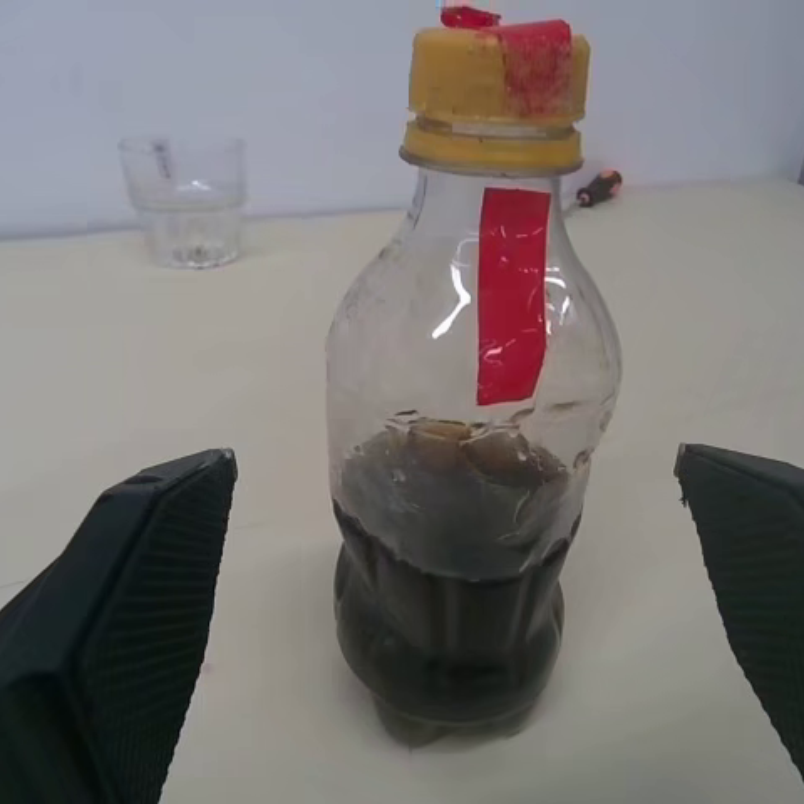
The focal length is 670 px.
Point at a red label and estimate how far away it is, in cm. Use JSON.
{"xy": [515, 216], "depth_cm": 11.6}
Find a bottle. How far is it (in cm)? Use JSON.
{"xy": [473, 352], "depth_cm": 11.9}
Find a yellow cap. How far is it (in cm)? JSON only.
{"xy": [496, 92], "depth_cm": 10.5}
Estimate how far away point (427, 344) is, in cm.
12.2
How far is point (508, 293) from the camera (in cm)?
11.8
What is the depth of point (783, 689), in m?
0.08
